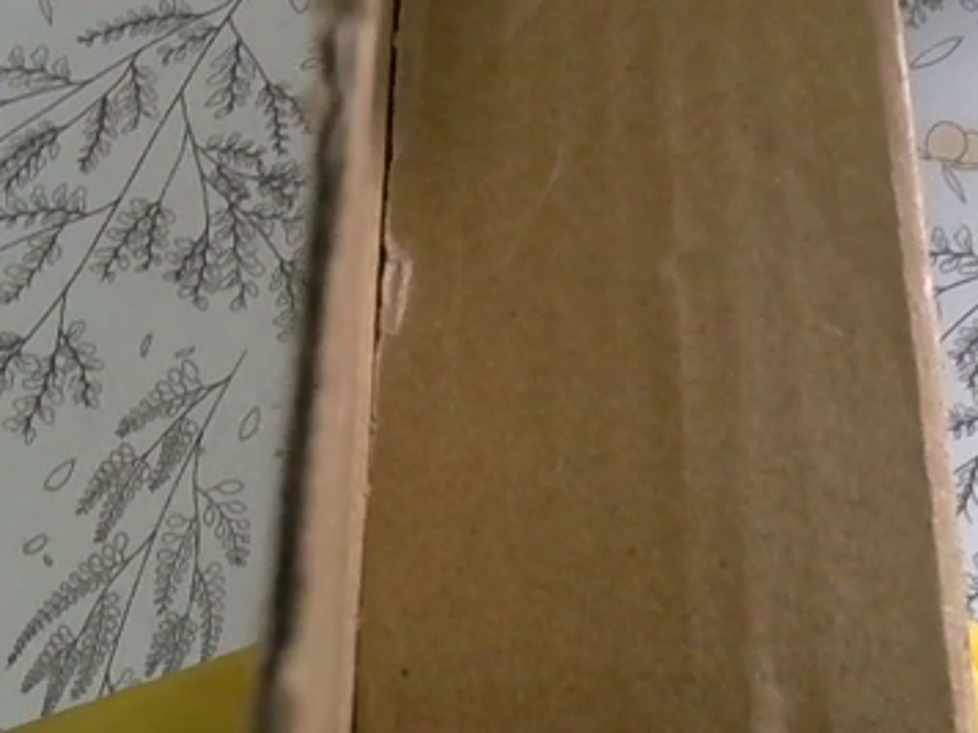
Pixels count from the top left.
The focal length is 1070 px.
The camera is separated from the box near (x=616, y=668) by 64 mm.
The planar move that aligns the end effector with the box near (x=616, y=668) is 1 mm left and 23 mm up.
